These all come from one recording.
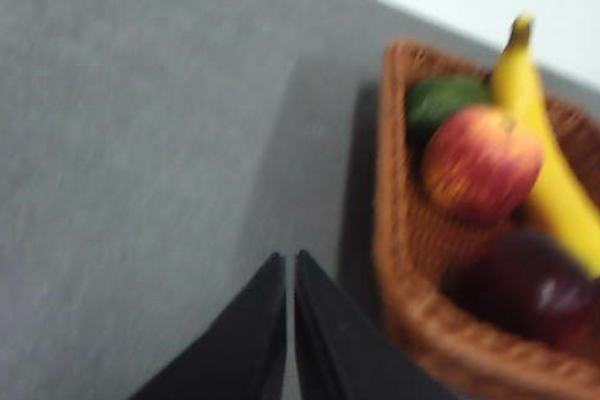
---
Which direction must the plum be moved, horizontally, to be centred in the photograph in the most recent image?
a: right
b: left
b
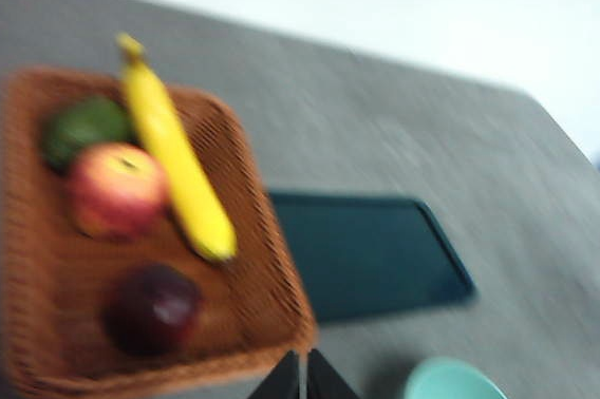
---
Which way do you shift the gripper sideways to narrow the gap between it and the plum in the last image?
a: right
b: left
b
